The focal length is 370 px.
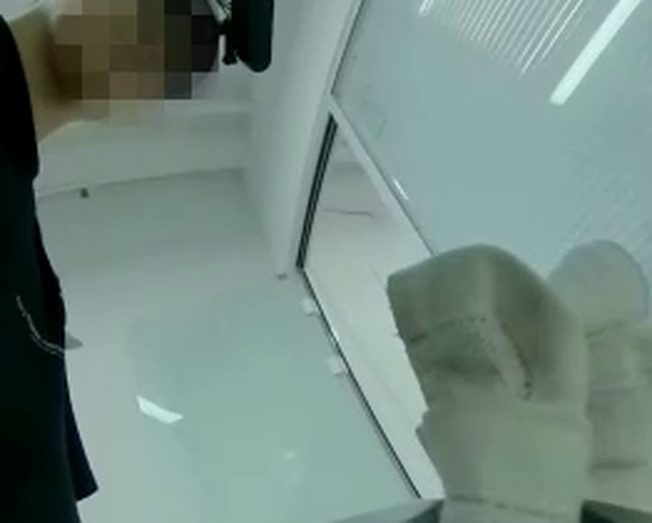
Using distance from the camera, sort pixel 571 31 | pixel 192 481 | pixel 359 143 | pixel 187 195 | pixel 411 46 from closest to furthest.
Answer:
1. pixel 571 31
2. pixel 411 46
3. pixel 359 143
4. pixel 192 481
5. pixel 187 195

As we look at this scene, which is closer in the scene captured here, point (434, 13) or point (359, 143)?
point (434, 13)

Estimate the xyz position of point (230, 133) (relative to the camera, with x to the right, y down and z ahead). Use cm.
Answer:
(-56.7, -71.8, 230.1)

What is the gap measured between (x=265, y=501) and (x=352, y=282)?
3.267 ft

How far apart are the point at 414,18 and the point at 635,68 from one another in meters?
0.62

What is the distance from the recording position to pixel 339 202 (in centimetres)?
168.7

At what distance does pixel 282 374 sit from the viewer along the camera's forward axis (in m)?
1.75

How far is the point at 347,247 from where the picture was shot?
1792mm

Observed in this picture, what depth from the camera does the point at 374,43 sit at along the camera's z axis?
1.08 m

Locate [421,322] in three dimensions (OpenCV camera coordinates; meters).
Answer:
(0.025, 0.016, 0.100)

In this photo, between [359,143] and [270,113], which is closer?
[359,143]

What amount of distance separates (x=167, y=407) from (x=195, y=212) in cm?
104.5

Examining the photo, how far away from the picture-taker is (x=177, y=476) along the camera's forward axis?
145.2 cm

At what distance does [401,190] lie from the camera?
3.347 ft

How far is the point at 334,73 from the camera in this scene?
1.28m

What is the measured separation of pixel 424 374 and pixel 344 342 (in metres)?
1.74

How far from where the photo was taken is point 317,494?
144.5cm

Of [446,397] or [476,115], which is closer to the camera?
[446,397]

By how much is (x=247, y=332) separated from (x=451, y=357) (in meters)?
1.84

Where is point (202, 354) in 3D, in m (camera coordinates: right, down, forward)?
(-0.562, 0.394, 1.771)

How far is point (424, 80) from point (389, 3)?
0.31m

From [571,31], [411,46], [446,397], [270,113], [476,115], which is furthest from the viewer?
[270,113]

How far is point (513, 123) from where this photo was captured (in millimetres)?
657
